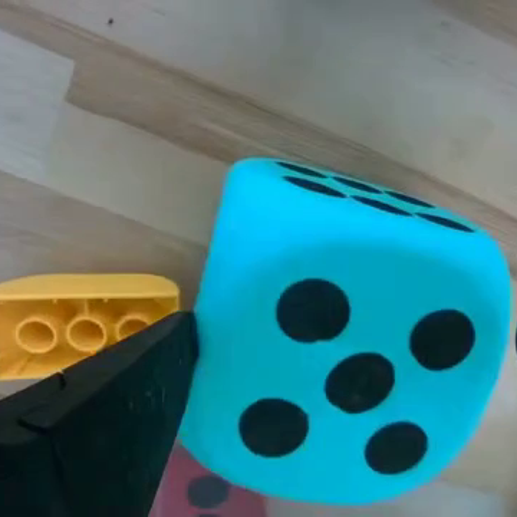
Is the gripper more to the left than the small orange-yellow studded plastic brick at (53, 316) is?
No.
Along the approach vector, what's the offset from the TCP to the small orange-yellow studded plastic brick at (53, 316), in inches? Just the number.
1.7
